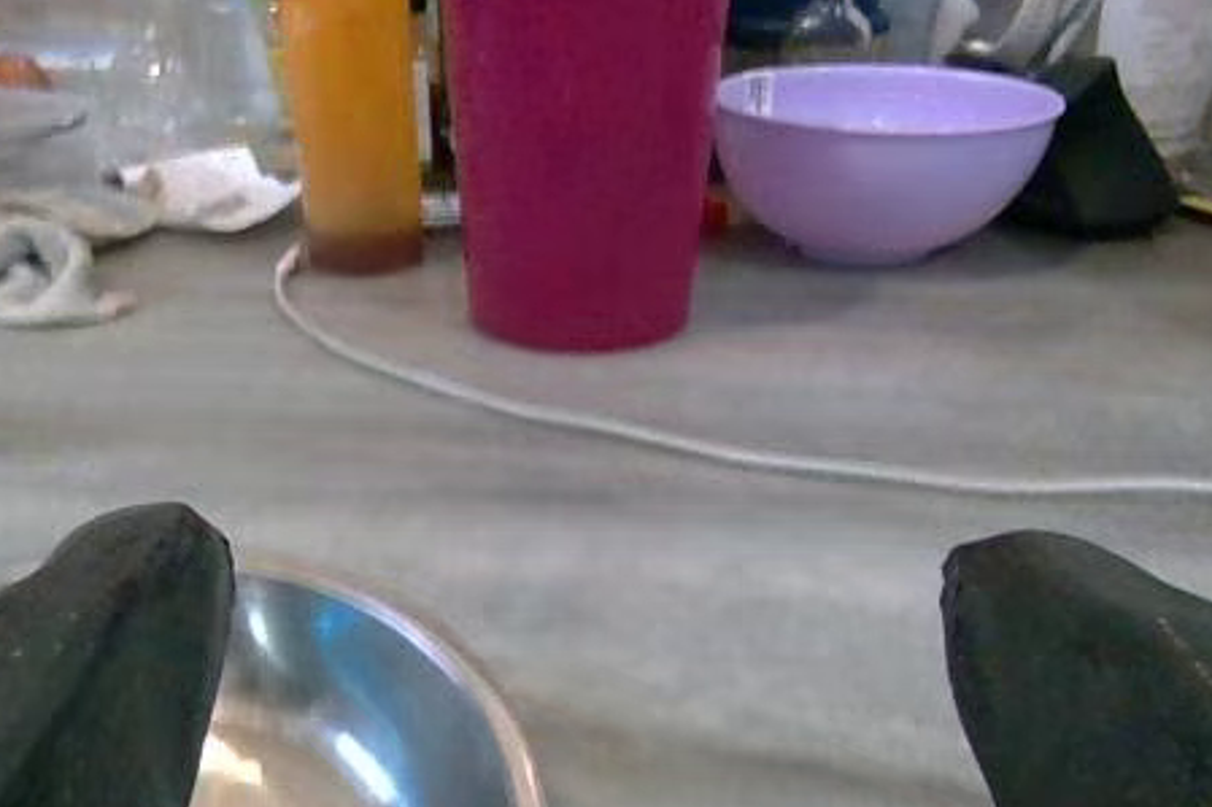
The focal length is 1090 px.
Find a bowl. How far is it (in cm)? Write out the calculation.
Position in the image: (870, 163)
Edge pixels: (724, 165), (1035, 165)
Size in pixels = 1035 − 724 = 311 px
True size ≈ 11.5 cm
Distance from the camera = focal length × true size ÷ size in pixels = 1090 × 11.5 ÷ 311 = 40.3 cm
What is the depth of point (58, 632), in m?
0.07
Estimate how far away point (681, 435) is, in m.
0.33
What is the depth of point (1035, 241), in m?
0.46
